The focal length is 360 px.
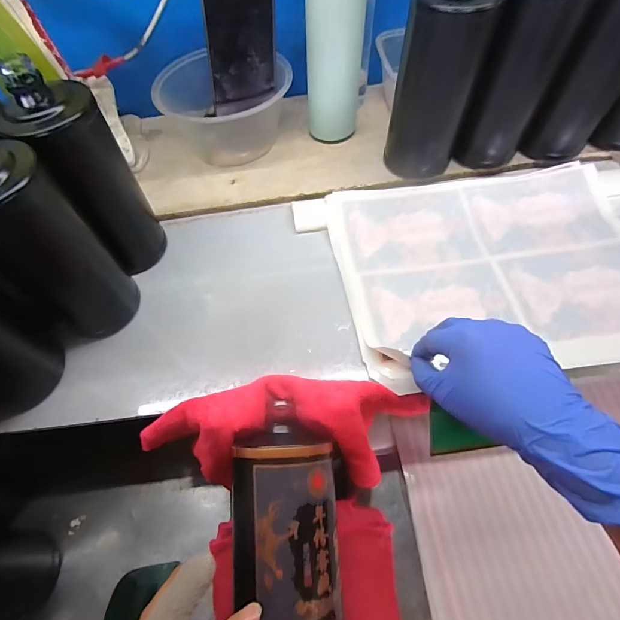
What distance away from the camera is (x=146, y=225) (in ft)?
1.240

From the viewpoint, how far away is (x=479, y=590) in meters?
0.335

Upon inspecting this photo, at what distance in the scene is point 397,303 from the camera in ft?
1.195

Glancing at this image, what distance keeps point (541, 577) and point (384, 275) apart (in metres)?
0.317

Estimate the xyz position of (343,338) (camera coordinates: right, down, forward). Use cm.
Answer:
(3.1, 2.8, 34.7)

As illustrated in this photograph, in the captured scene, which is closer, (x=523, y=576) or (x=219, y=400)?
(x=219, y=400)

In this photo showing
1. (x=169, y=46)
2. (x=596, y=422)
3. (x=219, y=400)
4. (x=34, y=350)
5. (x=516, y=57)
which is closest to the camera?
(x=596, y=422)

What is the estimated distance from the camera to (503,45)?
366mm

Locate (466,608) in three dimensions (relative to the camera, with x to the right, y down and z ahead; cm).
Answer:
(14.1, 27.2, 32.7)

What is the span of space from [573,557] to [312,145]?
0.532 m

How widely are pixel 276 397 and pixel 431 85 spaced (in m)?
0.346

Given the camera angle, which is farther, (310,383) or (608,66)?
(608,66)

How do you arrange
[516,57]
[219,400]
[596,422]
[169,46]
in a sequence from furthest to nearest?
[169,46], [516,57], [219,400], [596,422]

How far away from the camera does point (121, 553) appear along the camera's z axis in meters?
0.349

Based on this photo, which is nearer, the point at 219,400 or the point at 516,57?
the point at 219,400

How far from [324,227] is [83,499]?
40.9 cm

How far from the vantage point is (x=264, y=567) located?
0.231 meters

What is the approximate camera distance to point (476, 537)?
360mm

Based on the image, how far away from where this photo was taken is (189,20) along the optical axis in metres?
0.446

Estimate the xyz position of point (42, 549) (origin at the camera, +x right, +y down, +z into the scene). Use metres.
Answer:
(-0.275, 0.246, 0.340)

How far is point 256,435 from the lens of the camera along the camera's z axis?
284mm

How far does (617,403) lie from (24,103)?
64.6 cm

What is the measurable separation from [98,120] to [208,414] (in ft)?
0.852
